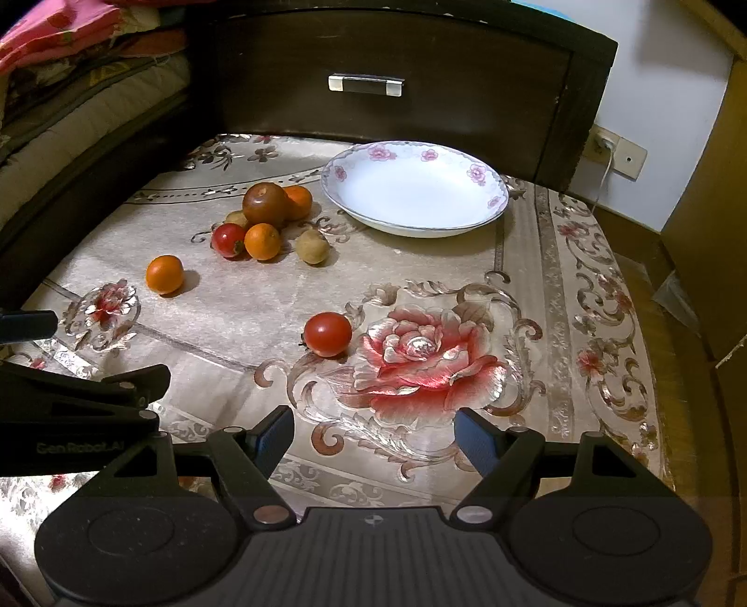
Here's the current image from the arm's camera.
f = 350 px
How much is the width of the lone red tomato at pixel (327, 334)? Use centimeters. Answer: Approximately 3.0 cm
Which has more distance from the camera: the white floral plate or the dark tomato at pixel (264, 203)? Answer: The white floral plate
Please determine how far apart the dark tomato at pixel (264, 203) and the white floral plate at pixel (415, 189) are. Use centimeters. Answer: Approximately 16.1 cm
